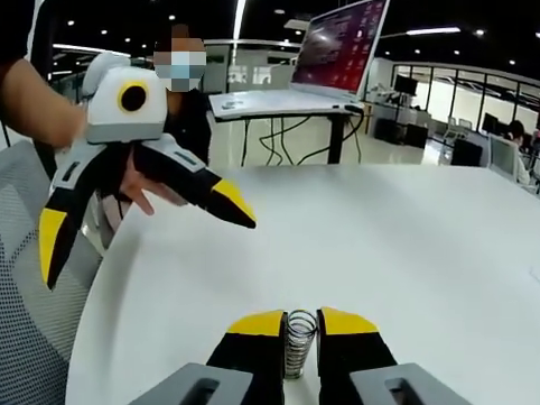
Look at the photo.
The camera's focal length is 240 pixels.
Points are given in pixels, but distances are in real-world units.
the spot at [493, 210]–the spot at [150, 244] distance ... 65 cm.
camera-nearest of the spot at [472, 169] and the spot at [468, 300] ... The spot at [468, 300].
the spot at [473, 88] observed depth ... 355 cm.
